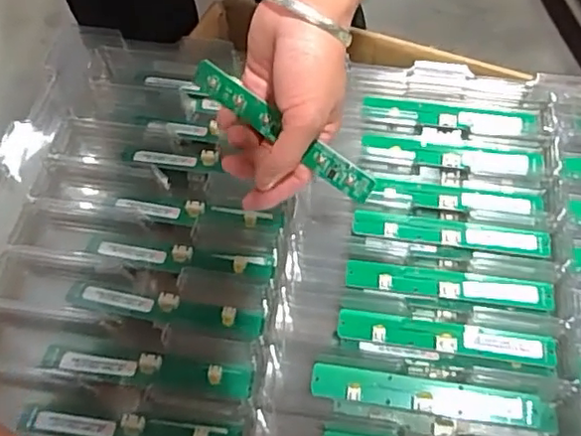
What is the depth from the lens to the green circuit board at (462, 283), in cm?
41.0
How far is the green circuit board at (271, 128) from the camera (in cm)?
37.8
